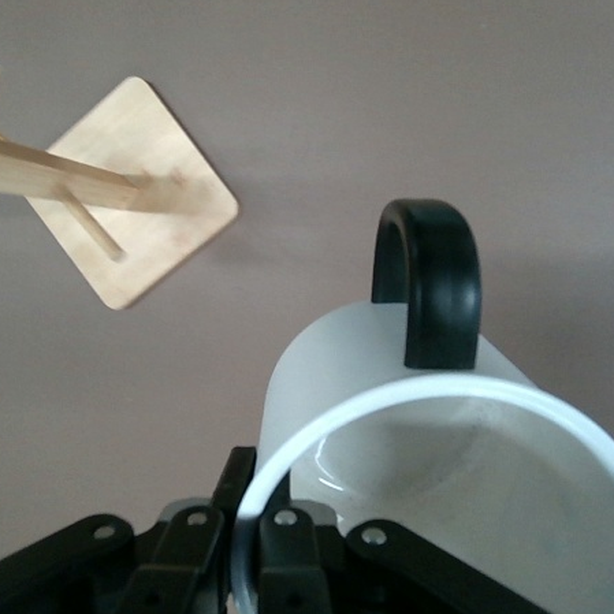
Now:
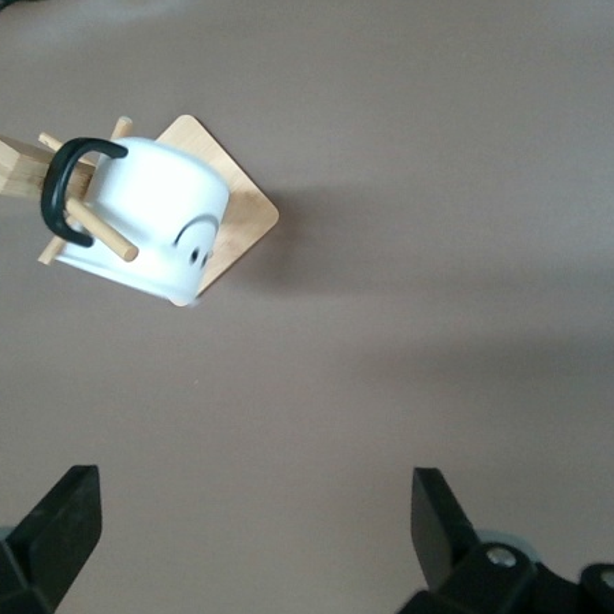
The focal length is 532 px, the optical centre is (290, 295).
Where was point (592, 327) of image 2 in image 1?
[611, 377]
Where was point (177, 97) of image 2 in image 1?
[129, 54]
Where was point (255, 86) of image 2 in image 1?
[222, 48]
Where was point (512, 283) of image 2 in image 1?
[516, 315]
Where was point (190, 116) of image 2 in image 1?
[141, 80]
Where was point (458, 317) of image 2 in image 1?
hidden
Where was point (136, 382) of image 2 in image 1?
[59, 392]
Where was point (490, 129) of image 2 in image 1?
[507, 121]
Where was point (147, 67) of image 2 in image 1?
[94, 15]
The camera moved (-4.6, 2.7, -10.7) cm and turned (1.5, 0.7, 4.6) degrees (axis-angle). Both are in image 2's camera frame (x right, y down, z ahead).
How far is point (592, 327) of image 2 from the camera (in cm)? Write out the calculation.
Match in image 1: (611, 377)
Lens distortion: small
Corrected for the turn = (611, 377) rotated by (-1.5, -0.7, -4.6) degrees = (609, 365)
Disparity in y = 365 - 327 = 38 px
Pixels from centre = 365 - 295 = 70 px
Depth = (focal length · move down - pixels from centre · move ahead) / disparity = (532 · 2.7 - 70 · (-10.7)) / 38 = (1436.4 - (-749)) / 38 = 2185.4 / 38 = 57.5 cm
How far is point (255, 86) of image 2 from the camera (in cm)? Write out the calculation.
Match in image 1: (222, 48)
Lens distortion: small
Corrected for the turn = (222, 48) rotated by (-1.5, -0.7, -4.6) degrees = (197, 71)
Disparity in x = 197 - 255 = -58 px
Pixels from centre = 197 - 290 = -93 px
Depth = (focal length · move right - pixels from centre · move ahead) / disparity = (532 · (-4.6) - (-93) · (-10.7)) / (-58) = (-2447.2 - 995.1) / (-58) = -3442.3 / (-58) = 59.4 cm
